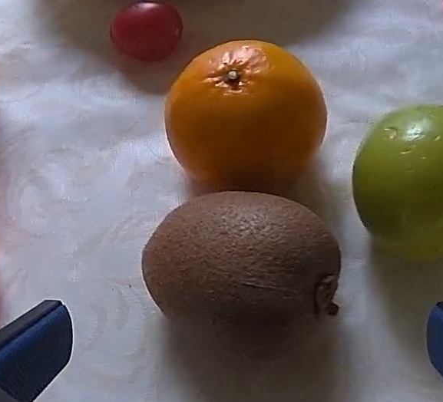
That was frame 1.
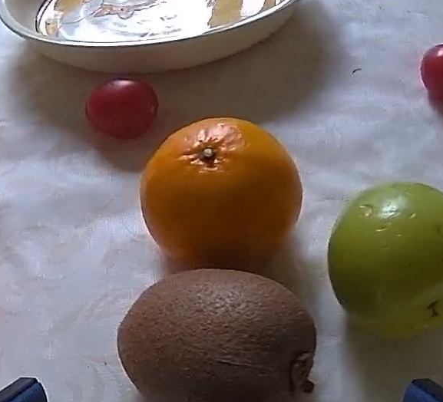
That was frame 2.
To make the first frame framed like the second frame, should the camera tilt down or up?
up
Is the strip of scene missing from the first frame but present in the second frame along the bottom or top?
top
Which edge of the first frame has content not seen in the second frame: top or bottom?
bottom
